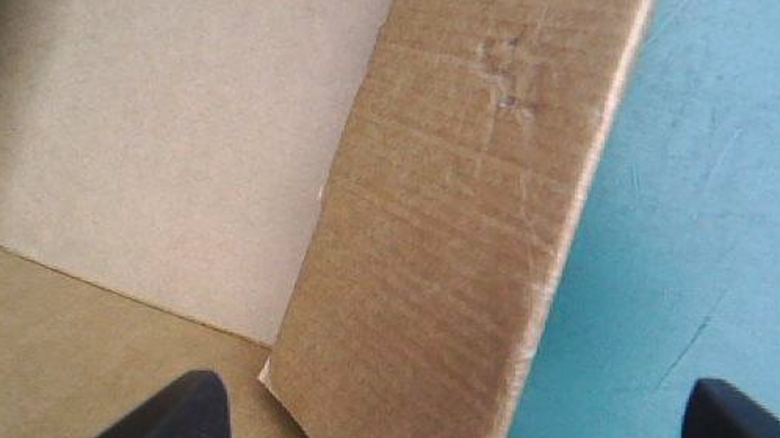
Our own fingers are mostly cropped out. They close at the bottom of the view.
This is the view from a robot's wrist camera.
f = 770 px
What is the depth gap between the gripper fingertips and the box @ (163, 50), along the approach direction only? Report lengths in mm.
185
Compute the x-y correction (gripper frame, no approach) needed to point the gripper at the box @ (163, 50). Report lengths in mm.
left: 105, then up: 33
